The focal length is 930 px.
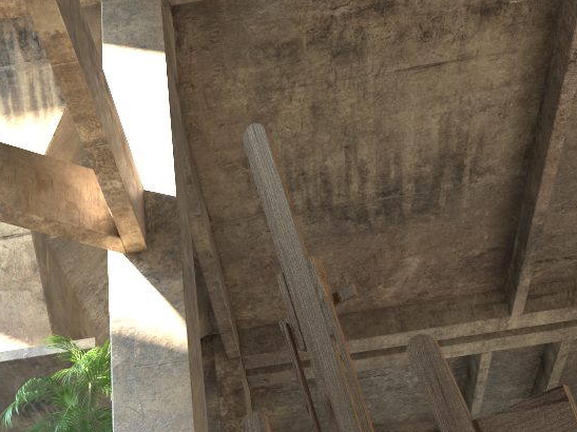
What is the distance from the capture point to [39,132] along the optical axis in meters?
10.2

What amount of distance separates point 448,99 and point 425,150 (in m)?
0.91

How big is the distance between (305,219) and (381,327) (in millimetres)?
2925

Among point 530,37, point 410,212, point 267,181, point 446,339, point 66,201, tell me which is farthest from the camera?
point 446,339

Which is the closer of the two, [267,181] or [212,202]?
[267,181]

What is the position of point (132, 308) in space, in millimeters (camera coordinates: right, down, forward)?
(-1242, 732, 7316)

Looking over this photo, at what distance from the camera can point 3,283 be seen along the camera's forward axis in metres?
10.2

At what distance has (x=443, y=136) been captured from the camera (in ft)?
41.2

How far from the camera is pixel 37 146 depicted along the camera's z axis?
10.2 metres

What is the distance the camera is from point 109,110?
22.8 ft

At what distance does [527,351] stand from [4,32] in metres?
11.4

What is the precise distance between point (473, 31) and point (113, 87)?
4551mm

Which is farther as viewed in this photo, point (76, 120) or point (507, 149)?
point (507, 149)

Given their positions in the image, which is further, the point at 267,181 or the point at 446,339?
the point at 446,339

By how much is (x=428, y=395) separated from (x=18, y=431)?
10.4 meters

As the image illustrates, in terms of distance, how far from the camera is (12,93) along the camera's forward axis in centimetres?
1022

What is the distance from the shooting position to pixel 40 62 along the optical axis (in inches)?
403

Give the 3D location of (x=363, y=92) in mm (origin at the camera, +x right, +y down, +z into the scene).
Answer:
(917, -1501, 11752)

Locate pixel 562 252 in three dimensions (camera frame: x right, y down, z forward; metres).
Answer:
(4.39, 0.60, 15.04)

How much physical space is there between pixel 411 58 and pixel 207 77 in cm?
244

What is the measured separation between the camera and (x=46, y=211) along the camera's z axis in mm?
7244

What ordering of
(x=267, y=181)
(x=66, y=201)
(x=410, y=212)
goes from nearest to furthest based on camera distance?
(x=267, y=181) → (x=66, y=201) → (x=410, y=212)

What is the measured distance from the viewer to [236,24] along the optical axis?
10.7 meters
